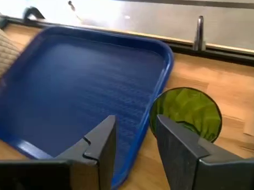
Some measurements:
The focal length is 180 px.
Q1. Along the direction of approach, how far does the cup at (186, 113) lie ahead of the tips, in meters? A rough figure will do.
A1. 0.12 meters

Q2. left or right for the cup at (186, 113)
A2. Right

